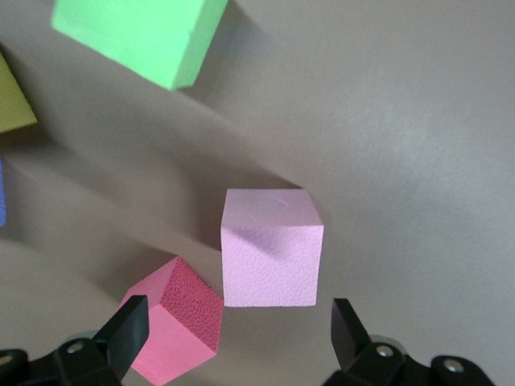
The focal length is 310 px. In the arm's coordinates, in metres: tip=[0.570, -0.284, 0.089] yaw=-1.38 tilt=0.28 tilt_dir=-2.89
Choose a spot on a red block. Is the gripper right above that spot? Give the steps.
Red block: at (173, 330)
Going straight down, the gripper lands at: (242, 278)
Error right in the picture ≈ -0.051 m
Error up in the picture ≈ -0.047 m
Picture right, in the arm's axes = (cos(yaw), sin(yaw)) = (cos(-1.38), sin(-1.38)) = (0.190, -0.982)
Picture up, in the arm's axes = (-sin(yaw), cos(yaw)) = (0.982, 0.190)
Move = error right × picture right + error up × picture up = -0.051 × (0.190, -0.982) + (-0.047) × (0.982, 0.190) = (-0.056, 0.041) m
Goal = tip + move = (0.570, -0.284) + (-0.056, 0.041) = (0.514, -0.243) m
Distance to move = √((-0.056)² + 0.041²) = 0.069 m
Lined up (within 0.02 m)? 0.069 ≥ 0.02, so no
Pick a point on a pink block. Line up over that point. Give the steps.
Pink block: at (273, 248)
Going straight down, the gripper lands at: (242, 278)
Error right in the picture ≈ 0.019 m
Error up in the picture ≈ 0.021 m
Picture right, in the arm's axes = (cos(yaw), sin(yaw)) = (cos(-1.38), sin(-1.38)) = (0.190, -0.982)
Picture up, in the arm's axes = (-sin(yaw), cos(yaw)) = (0.982, 0.190)
Move = error right × picture right + error up × picture up = 0.019 × (0.190, -0.982) + 0.021 × (0.982, 0.190) = (0.024, -0.015) m
Goal = tip + move = (0.570, -0.284) + (0.024, -0.015) = (0.594, -0.299) m
Distance to move = √(0.024² + (-0.015)²) = 0.028 m
Lined up before the move (within 0.02 m)? 0.028 ≥ 0.02, so no
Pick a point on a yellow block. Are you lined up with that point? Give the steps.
Yellow block: at (12, 101)
Going straight down, the gripper lands at: (242, 278)
Error right in the picture ≈ -0.147 m
Error up in the picture ≈ 0.105 m
Picture right, in the arm's axes = (cos(yaw), sin(yaw)) = (cos(-1.38), sin(-1.38)) = (0.190, -0.982)
Picture up, in the arm's axes = (-sin(yaw), cos(yaw)) = (0.982, 0.190)
Move = error right × picture right + error up × picture up = -0.147 × (0.190, -0.982) + 0.105 × (0.982, 0.190) = (0.075, 0.164) m
Goal = tip + move = (0.570, -0.284) + (0.075, 0.164) = (0.645, -0.120) m
Distance to move = √(0.075² + 0.164²) = 0.180 m
Lined up (within 0.02 m)? 0.180 ≥ 0.02, so no
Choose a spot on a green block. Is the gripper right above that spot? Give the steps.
Green block: at (138, 36)
Going straight down, the gripper lands at: (242, 278)
Error right in the picture ≈ -0.044 m
Error up in the picture ≈ 0.136 m
Picture right, in the arm's axes = (cos(yaw), sin(yaw)) = (cos(-1.38), sin(-1.38)) = (0.190, -0.982)
Picture up, in the arm's axes = (-sin(yaw), cos(yaw)) = (0.982, 0.190)
Move = error right × picture right + error up × picture up = -0.044 × (0.190, -0.982) + 0.136 × (0.982, 0.190) = (0.125, 0.069) m
Goal = tip + move = (0.570, -0.284) + (0.125, 0.069) = (0.695, -0.215) m
Distance to move = √(0.125² + 0.069²) = 0.143 m
Lined up (within 0.02 m)? 0.143 ≥ 0.02, so no
